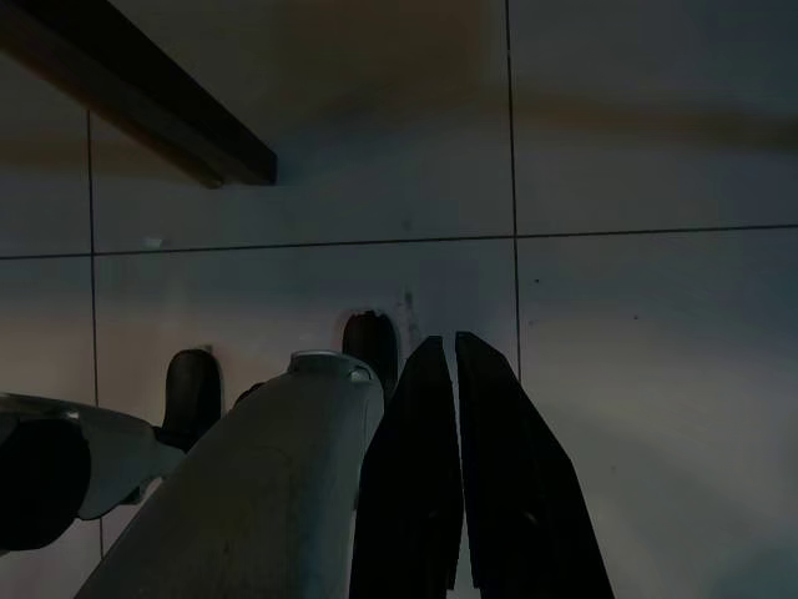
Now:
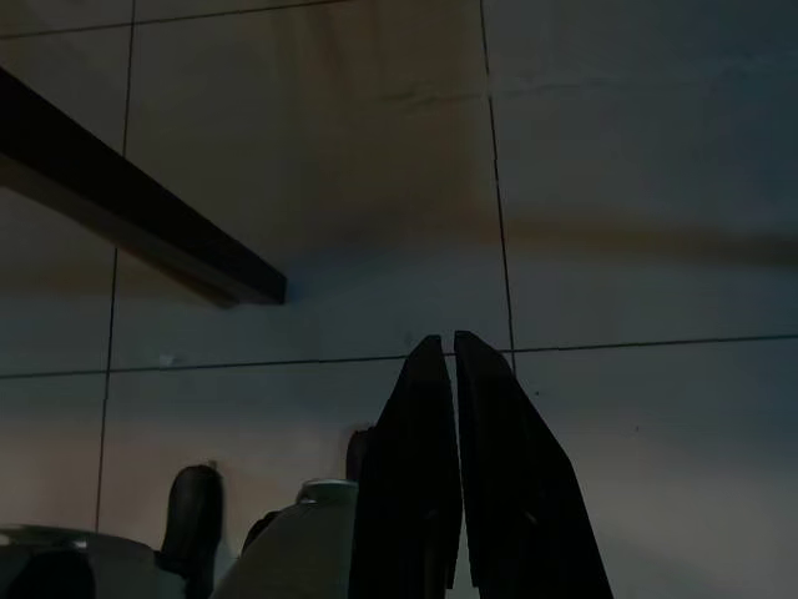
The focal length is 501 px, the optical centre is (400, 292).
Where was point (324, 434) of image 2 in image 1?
[320, 319]
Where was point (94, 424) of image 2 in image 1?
[83, 308]
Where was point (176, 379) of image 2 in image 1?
[165, 263]
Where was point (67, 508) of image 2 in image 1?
[66, 388]
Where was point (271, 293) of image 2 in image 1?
[263, 172]
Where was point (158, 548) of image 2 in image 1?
[158, 424]
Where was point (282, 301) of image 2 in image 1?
[273, 181]
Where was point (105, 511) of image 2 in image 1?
[103, 393]
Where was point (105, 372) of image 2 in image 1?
[90, 255]
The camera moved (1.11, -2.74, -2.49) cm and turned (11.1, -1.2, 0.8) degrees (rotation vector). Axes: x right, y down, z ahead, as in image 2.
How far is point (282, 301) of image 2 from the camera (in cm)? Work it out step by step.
Match in image 1: (273, 181)
Lens distortion: small
With the camera's turn undone = (273, 181) rotated by (-11.1, 1.2, -0.8) degrees = (286, 282)
Shift in y = 282 - 301 = -19 px
Pixels from centre = 282 - 292 = -10 px
Depth = (focal length × move down - pixels from centre × move ahead) / shift = (501 × (-2.74) - (-10) × (-2.49)) / (-19) = (-1372.74 - 24.9) / (-19) = -1397.64 / (-19) = 73.6 cm
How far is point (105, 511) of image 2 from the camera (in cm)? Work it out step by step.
Match in image 1: (103, 393)
Lens distortion: small
With the camera's turn undone = (103, 393) rotated by (-11.1, 1.2, -0.8) degrees = (102, 502)
Shift in y = 502 - 511 = -9 px, too small to triangulate
Estimated depth ≈ 68.0 cm
